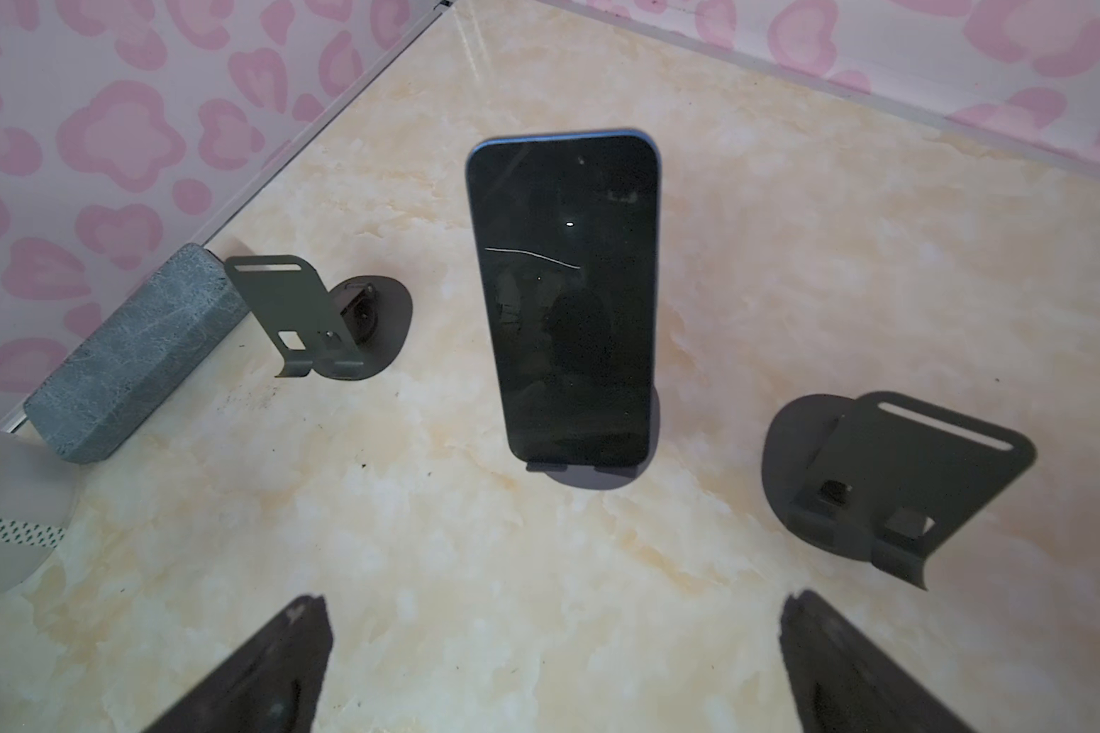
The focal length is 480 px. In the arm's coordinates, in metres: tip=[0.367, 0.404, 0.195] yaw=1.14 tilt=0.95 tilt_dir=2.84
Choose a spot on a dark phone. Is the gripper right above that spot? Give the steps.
Dark phone: pixel (562, 192)
Where the gripper would land: (609, 613)
Gap right in the picture ≈ 0.002 m
Gap up in the picture ≈ 0.127 m
Picture right, in the arm's axes = (cos(yaw), sin(yaw)) = (cos(1.14), sin(1.14)) = (0.418, 0.909)
Picture up, in the arm's axes = (-sin(yaw), cos(yaw)) = (-0.909, 0.418)
Move = gap right × picture right + gap up × picture up = 0.002 × (0.418, 0.909) + 0.127 × (-0.909, 0.418) = (-0.115, 0.055) m
New position = tip + move = (0.367, 0.404) + (-0.115, 0.055) = (0.252, 0.459) m
Distance to move = √((-0.115)² + 0.055²) = 0.127 m
Lined up (within 0.02 m)? 0.127 ≥ 0.02, so no
